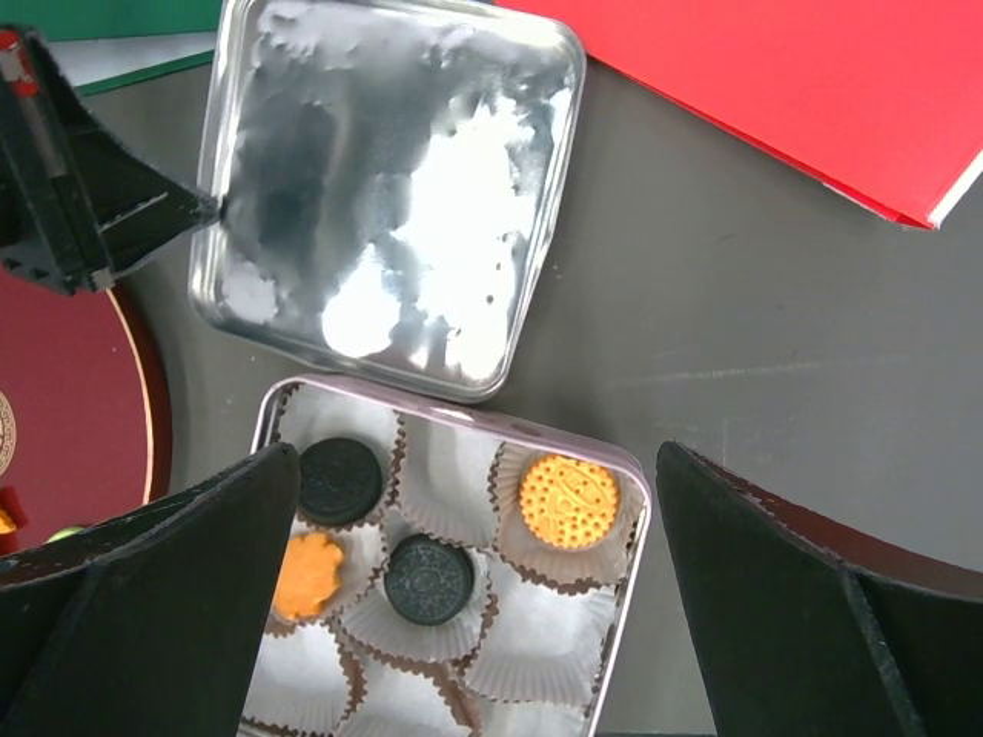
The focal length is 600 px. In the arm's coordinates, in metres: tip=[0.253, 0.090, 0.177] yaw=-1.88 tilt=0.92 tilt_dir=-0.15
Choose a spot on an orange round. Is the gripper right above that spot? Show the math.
Orange round: at (569, 495)
Going straight down, the gripper lands at: (535, 428)
Gap right in the image ≈ 0.014 m
Gap up in the image ≈ -0.032 m
Image right, in the arm's axes = (cos(yaw), sin(yaw)) = (cos(-1.88), sin(-1.88)) = (-0.304, -0.953)
Image up, in the arm's axes = (-sin(yaw), cos(yaw)) = (0.953, -0.304)
Move = gap right · image right + gap up · image up = 0.014 · (-0.304, -0.953) + (-0.032) · (0.953, -0.304) = (-0.035, -0.004) m
New position = tip + move = (0.253, 0.090) + (-0.035, -0.004) = (0.218, 0.086) m
Length of the move = √((-0.035)² + (-0.004)²) = 0.035 m
Lined up (within 0.02 m)? 0.035 ≥ 0.02, so no
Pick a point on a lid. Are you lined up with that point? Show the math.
Lid: at (387, 142)
Going straight down, the gripper lands at: (535, 428)
Gap right in the image ≈ -0.081 m
Gap up in the image ≈ 0.144 m
Image right, in the arm's axes = (cos(yaw), sin(yaw)) = (cos(-1.88), sin(-1.88)) = (-0.304, -0.953)
Image up, in the arm's axes = (-sin(yaw), cos(yaw)) = (0.953, -0.304)
Move = gap right · image right + gap up · image up = -0.081 · (-0.304, -0.953) + 0.144 · (0.953, -0.304) = (0.162, 0.033) m
New position = tip + move = (0.253, 0.090) + (0.162, 0.033) = (0.415, 0.123) m
Length of the move = √(0.162² + 0.033²) = 0.165 m
Lined up (within 0.02 m)? 0.165 ≥ 0.02, so no
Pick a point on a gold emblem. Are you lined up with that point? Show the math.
Gold emblem: at (8, 429)
Going straight down, the gripper lands at: (535, 428)
Gap right in the image ≈ -0.330 m
Gap up in the image ≈ -0.010 m
Image right, in the arm's axes = (cos(yaw), sin(yaw)) = (cos(-1.88), sin(-1.88)) = (-0.304, -0.953)
Image up, in the arm's axes = (-sin(yaw), cos(yaw)) = (0.953, -0.304)
Move = gap right · image right + gap up · image up = -0.330 · (-0.304, -0.953) + (-0.010) · (0.953, -0.304) = (0.091, 0.318) m
New position = tip + move = (0.253, 0.090) + (0.091, 0.318) = (0.344, 0.408) m
Length of the move = √(0.091² + 0.318²) = 0.331 m
Lined up (within 0.02 m)? 0.331 ≥ 0.02, so no
